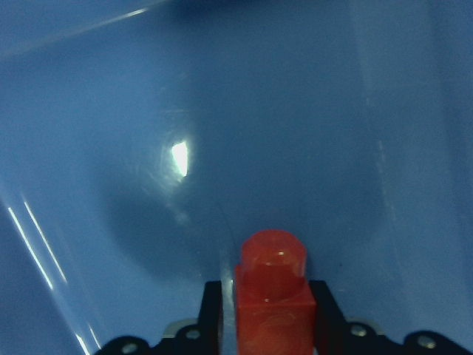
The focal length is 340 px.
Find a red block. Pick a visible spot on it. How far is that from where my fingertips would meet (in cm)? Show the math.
Where the fingertips would meet: at (265, 301), depth ≈ 16.0 cm
Red block: at (275, 299), depth ≈ 13.3 cm
Forward = object depth - fingertip depth = 13.3 - 16.0 = -2.7 cm
Right of the fingertips ≈ 0.2 cm
Down from the fingertips ≈ -1.1 cm
Straight-line distance = sqrt(forward^2 + right^2 + down^2) = sqrt((-2.7)^2 + 0.2^2 + (-1.1)^2) = 2.9 cm
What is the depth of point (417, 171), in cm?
15.4
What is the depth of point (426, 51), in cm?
14.1
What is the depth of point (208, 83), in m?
0.138
